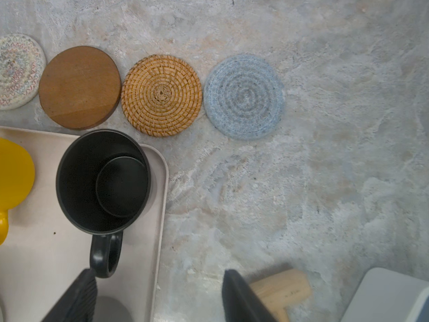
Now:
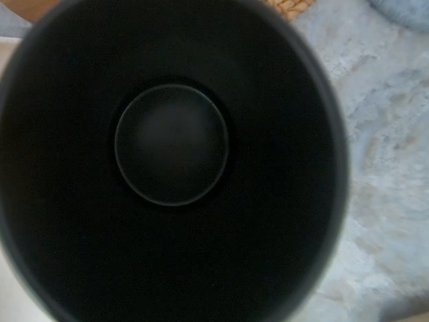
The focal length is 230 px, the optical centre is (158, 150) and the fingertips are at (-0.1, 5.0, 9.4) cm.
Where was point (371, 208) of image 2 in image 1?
[225, 222]
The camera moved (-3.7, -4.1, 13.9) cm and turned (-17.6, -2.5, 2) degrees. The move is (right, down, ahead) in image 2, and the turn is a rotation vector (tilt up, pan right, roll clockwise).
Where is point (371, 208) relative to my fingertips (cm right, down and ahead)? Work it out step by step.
Match in image 1: (225, 222)
Lens distortion: small
Corrected for the turn = (225, 222) rotated by (17.6, 2.5, -2) degrees = (234, 147)
Shift in x = 234 - 371 = -137 px
Pixels from centre = 234 - 158 = 76 px
Depth = (focal length * move right - pixels from centre * move ahead) / shift = (230 * (-3.7) - 76 * 13.9) / (-137) = (-851 - 1056.4) / (-137) = -1907.4 / (-137) = 13.9 cm
Right of the camera ~ 12.9 cm
Down from the camera ~ 3.3 cm
From the fingertips = (right, down, depth) - fingertips = (12.9, 3.3, 13.9) - (-0.1, 5.0, 9.4) = (13.0, -1.7, 4.5) cm
If I closed now, would that point be between the fingertips? no
